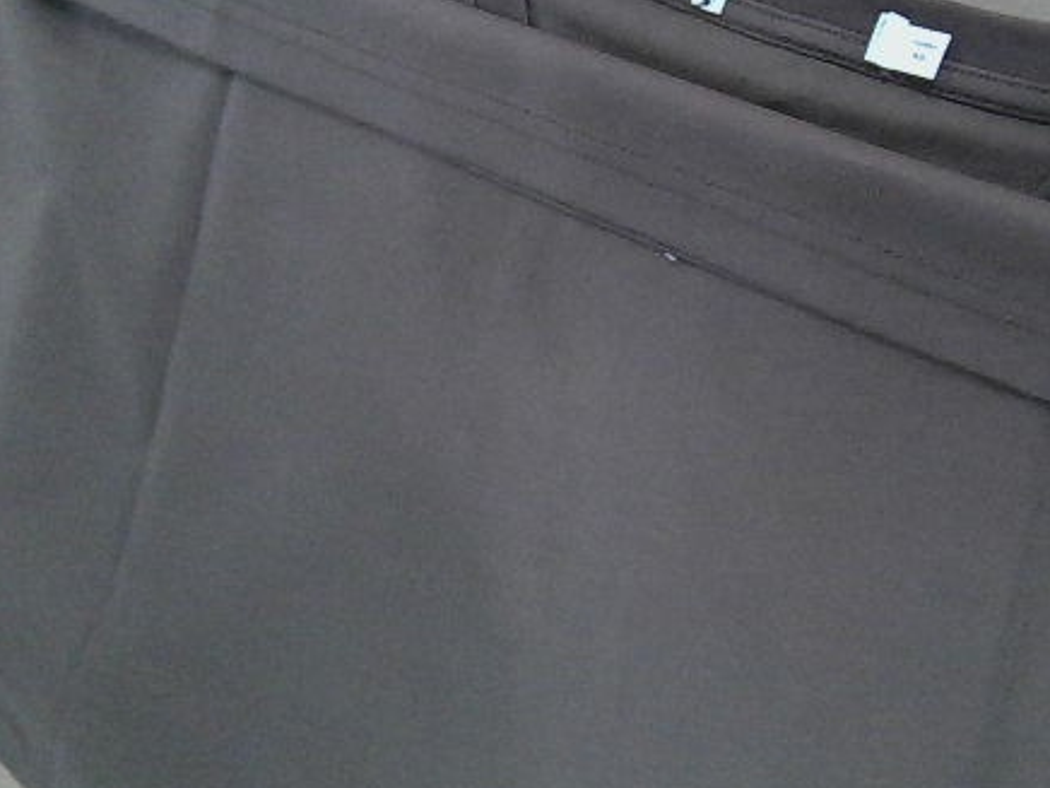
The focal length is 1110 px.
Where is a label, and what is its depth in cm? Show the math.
Location: (909, 49)
Edges: (871, 33), (941, 60)
Span in pixels = √((941 − 871)² + (60 − 33)²) = 75 px
Actual span ≈ 1.8 cm
Depth = focal length × actual span / span in pixels = 1110 × 1.8 / 75 = 26.6 cm
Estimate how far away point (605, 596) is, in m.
0.314
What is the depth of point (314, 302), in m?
0.337
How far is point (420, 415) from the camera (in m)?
0.328
